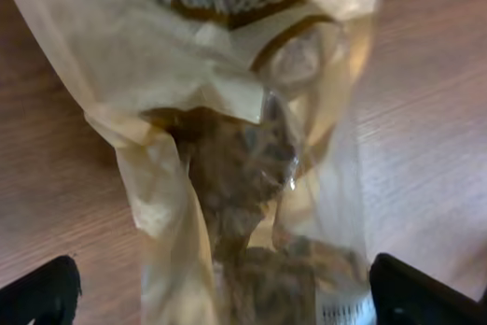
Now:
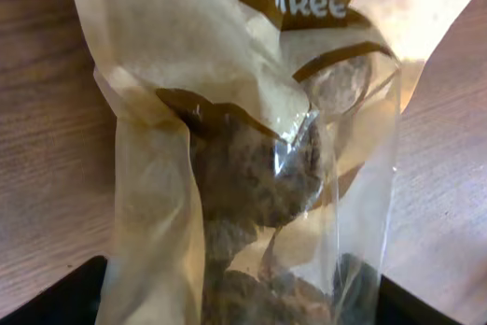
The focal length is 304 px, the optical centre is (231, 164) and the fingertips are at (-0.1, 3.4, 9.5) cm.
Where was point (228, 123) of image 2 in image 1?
[207, 124]
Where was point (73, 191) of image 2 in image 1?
[76, 188]
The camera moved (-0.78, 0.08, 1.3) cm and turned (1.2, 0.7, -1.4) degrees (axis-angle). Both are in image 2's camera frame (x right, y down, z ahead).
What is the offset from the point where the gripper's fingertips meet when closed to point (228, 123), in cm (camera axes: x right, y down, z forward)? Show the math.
Match in image 1: (207, 124)
Lens distortion: small
Corrected for the turn = (207, 124) rotated by (-1.2, -0.7, 1.4) degrees = (204, 130)
Disparity in x = 204 - 228 = -24 px
Pixels from centre = 204 - 231 = -27 px
Depth = (focal length * move right - pixels from centre * move ahead) / disparity = (304 * (-0.78) - (-27) * 1.3) / (-24) = (-237.12 - (-35.1)) / (-24) = -202.02 / (-24) = 8.4 cm
Right of the camera = (x - centre x) * depth / focal length = (228 - 231) * 8.4 / 304 = -0.1 cm
Down from the camera = (y - centre y) * depth / focal length = (123 - 164) * 8.4 / 304 = -1.1 cm
Offset = (right, down, depth) - fingertips = (-0.1, -1.1, 8.4) - (-0.1, 3.4, 9.5) = (0.0, -4.5, -1.1) cm
Between the fingers? no
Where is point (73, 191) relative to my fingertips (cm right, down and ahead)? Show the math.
Match in image 1: (76, 188)
Lens distortion: small
Corrected for the turn = (76, 188) rotated by (-1.2, -0.7, 1.4) degrees = (70, 191)
Disparity in x = 70 - 73 = -3 px, too small to triangulate
Depth by eye ~ 11.3 cm
Right of the camera = (x - centre x) * depth / focal length = (73 - 231) * 11.3 / 304 = -5.9 cm
Down from the camera = (y - centre y) * depth / focal length = (191 - 164) * 11.3 / 304 = 1.0 cm
Offset = (right, down, depth) - fingertips = (-5.9, 1.0, 11.3) - (-0.1, 3.4, 9.5) = (-5.8, -2.4, 1.8) cm
Between the fingers? no
